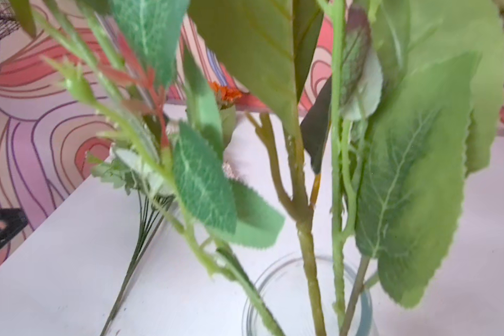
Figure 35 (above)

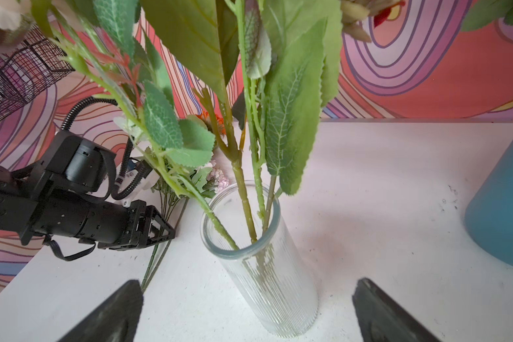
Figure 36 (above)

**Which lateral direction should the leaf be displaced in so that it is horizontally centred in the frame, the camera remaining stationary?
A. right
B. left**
A.

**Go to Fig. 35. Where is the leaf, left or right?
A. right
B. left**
A.

